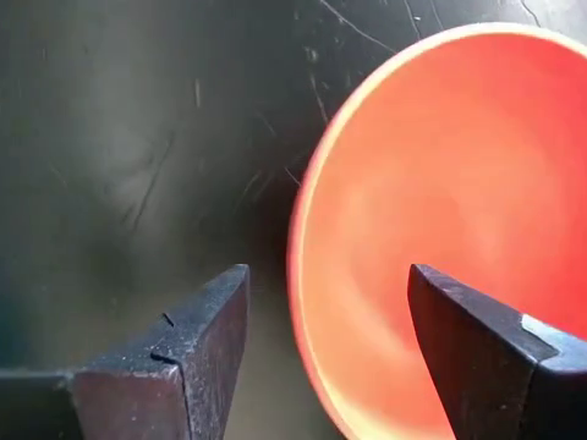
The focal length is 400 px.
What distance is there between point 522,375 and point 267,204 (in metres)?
0.129

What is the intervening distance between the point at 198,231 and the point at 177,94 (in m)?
0.058

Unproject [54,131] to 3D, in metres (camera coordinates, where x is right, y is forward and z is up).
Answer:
(-0.093, 0.156, 0.035)

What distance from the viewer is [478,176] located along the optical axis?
17.5 cm

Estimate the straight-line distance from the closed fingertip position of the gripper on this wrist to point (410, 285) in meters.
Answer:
0.019

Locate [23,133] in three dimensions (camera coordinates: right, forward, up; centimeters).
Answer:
(-10.4, 15.3, 3.3)

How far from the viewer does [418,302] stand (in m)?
0.098

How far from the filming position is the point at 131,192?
163mm

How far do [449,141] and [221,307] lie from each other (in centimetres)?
12.9

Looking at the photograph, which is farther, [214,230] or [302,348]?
[214,230]

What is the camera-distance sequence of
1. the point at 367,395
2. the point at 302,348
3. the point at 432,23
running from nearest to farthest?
1. the point at 302,348
2. the point at 367,395
3. the point at 432,23

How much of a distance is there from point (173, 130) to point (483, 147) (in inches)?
5.17

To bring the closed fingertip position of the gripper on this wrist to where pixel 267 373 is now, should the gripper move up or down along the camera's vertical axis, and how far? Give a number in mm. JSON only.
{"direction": "down", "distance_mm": 50}

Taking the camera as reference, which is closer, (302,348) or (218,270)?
(302,348)

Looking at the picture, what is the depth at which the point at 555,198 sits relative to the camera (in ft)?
0.539

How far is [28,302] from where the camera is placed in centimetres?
15.5

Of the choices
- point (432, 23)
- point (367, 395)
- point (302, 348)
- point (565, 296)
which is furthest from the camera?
point (432, 23)

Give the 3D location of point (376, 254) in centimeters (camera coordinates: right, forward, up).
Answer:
(3.6, 17.3, -1.5)

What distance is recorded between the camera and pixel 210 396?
0.074 m

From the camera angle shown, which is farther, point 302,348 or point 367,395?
point 367,395

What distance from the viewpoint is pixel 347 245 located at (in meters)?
0.168

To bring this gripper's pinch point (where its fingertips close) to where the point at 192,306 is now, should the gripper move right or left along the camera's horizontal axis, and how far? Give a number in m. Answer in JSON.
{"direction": "left", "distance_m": 0.033}

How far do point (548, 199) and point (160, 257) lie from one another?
166 millimetres

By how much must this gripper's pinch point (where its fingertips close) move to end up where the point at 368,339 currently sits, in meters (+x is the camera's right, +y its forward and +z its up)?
(0.019, 0.059, -0.032)

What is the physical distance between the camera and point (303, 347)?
0.105 meters

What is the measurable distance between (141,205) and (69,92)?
0.052m

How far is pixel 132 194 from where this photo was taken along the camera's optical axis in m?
0.163
